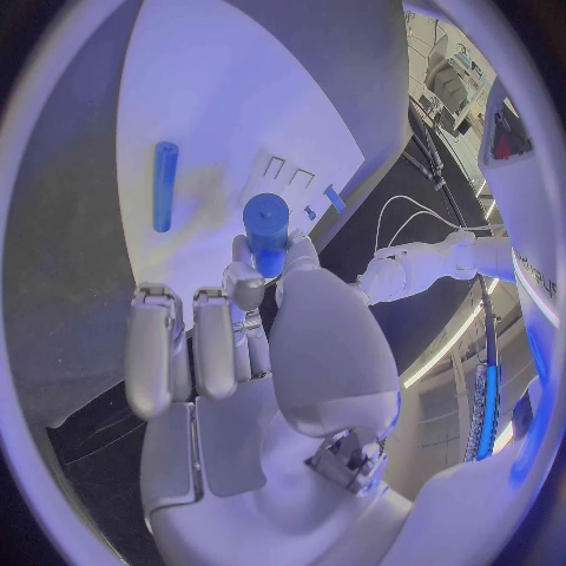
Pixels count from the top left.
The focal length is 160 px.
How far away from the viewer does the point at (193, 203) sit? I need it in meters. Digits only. 0.115
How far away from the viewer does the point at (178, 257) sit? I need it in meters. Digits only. 0.146
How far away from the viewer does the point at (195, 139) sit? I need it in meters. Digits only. 0.078
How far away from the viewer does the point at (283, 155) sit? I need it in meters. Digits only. 0.140
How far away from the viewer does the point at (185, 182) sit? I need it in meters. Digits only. 0.096
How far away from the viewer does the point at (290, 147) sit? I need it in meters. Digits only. 0.139
